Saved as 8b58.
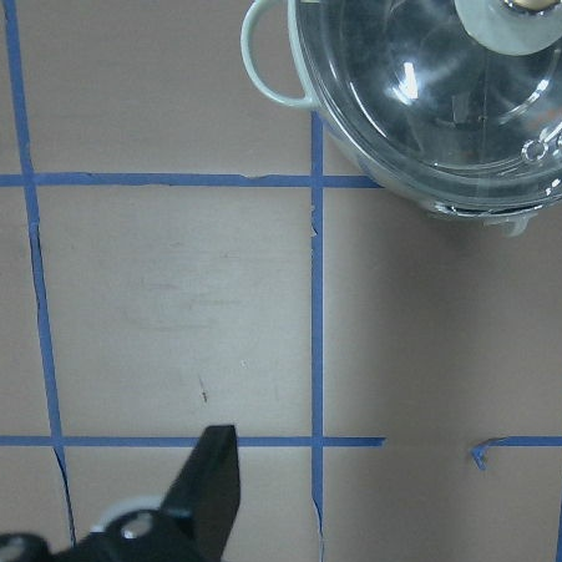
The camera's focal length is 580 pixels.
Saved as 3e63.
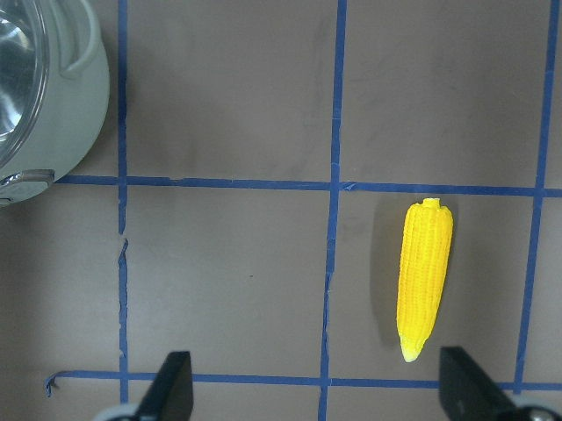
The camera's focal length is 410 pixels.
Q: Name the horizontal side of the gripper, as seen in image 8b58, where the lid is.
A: right
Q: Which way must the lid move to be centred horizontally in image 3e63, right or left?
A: right
